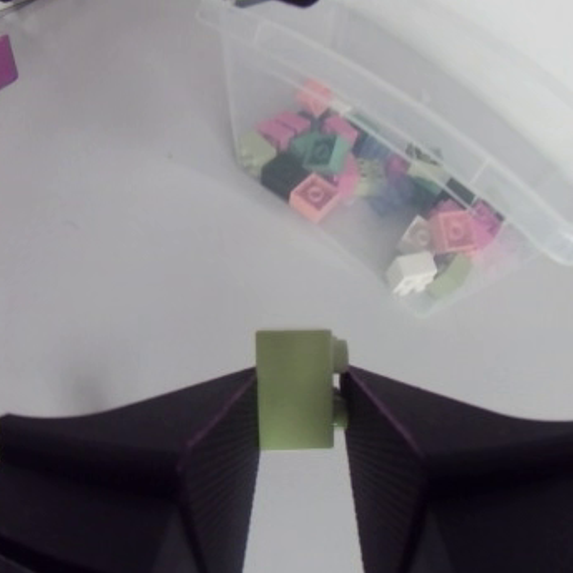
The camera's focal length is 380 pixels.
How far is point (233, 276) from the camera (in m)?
0.300
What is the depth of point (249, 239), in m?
0.318
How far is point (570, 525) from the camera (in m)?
0.029
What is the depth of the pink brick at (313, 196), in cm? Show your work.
True size: about 3.2 cm
Endpoints: (301, 184), (329, 212)
Size in the image = sqrt((329 - 301)^2 + (212 - 184)^2) = 40 px
Depth = focal length * true size / size in the image = 380 * 3.2 / 40 = 30.4 cm
